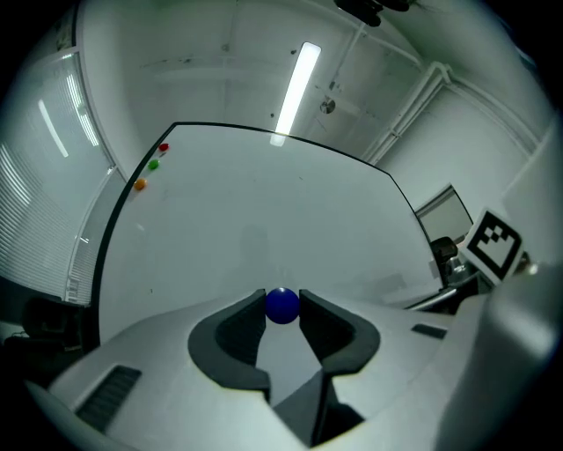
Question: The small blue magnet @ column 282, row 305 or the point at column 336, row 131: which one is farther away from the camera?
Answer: point at column 336, row 131

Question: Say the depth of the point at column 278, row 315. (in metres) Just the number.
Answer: 0.093

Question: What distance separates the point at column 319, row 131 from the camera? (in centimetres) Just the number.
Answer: 196.5

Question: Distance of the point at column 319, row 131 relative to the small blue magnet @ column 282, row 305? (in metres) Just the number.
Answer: 2.602

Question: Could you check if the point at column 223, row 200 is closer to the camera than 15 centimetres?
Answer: no

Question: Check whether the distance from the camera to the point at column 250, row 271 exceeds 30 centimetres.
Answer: no

